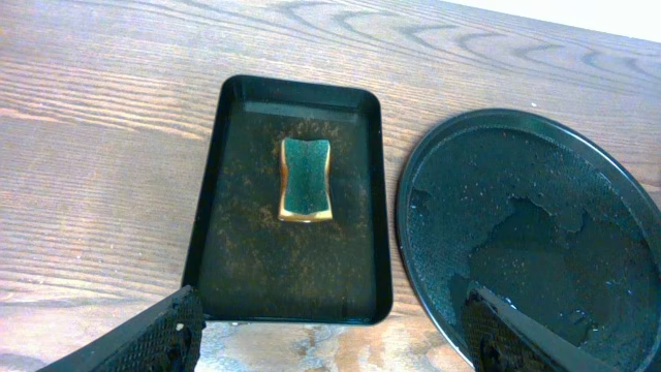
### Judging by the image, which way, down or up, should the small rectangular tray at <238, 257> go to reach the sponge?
up

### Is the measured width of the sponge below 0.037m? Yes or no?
no

